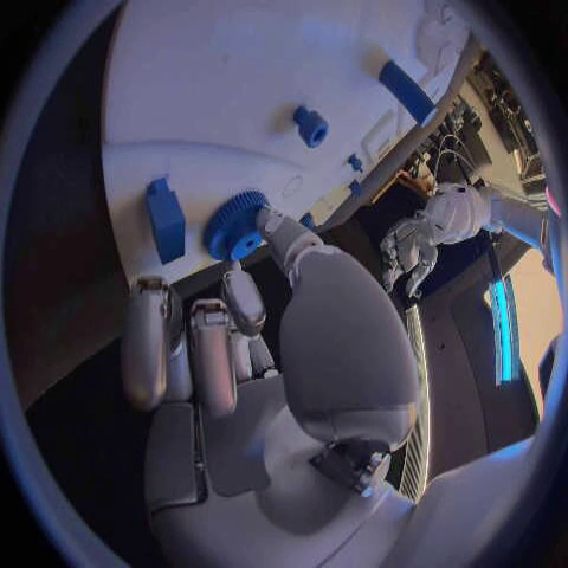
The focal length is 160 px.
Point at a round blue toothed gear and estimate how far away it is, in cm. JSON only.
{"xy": [231, 233], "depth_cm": 11.1}
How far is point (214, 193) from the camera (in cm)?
8.8
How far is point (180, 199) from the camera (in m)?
0.07
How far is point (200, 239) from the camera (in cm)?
11.2
